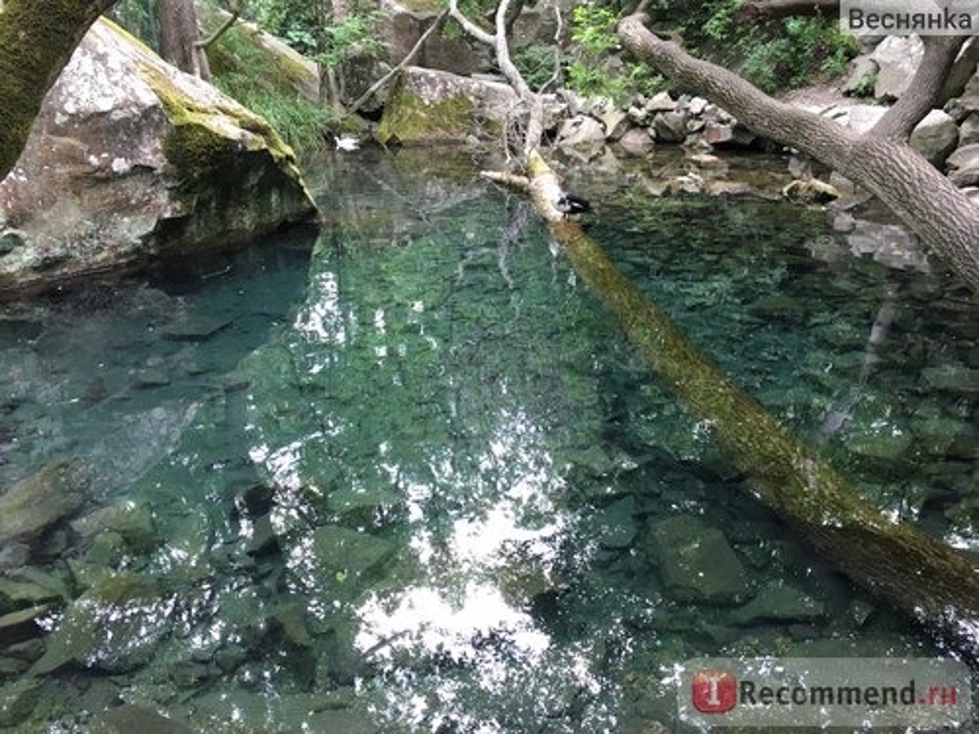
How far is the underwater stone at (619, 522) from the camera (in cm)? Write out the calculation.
Edge pixels: (623, 496), (623, 548)
Actual span ≈ 21.8 cm
Span in the image = 548 − 496 = 52 px
Focal length ≈ 740 px
Distance = focal length × actual span / span in the image = 740 × 21.8 / 52 = 310.2 cm
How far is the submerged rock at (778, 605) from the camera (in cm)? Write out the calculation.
Edge pixels: (732, 613), (824, 608)
Actual span ≈ 32.1 cm
Span in the image = √((824 − 732)² + (613 − 608)²) = 92 px
Distance = focal length × actual span / span in the image = 740 × 32.1 / 92 = 258.2 cm
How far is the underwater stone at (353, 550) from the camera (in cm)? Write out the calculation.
Edge pixels: (312, 537), (393, 553)
Actual span ≈ 32.4 cm
Span in the image = √((393 − 312)² + (553 − 537)²) = 83 px
Distance = focal length × actual span / span in the image = 740 × 32.4 / 83 = 288.9 cm
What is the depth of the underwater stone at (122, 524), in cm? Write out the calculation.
Edge pixels: (70, 523), (157, 533)
Actual span ≈ 36.0 cm
Span in the image = √((157 − 70)² + (533 − 523)²) = 88 px
Distance = focal length × actual span / span in the image = 740 × 36.0 / 88 = 302.7 cm
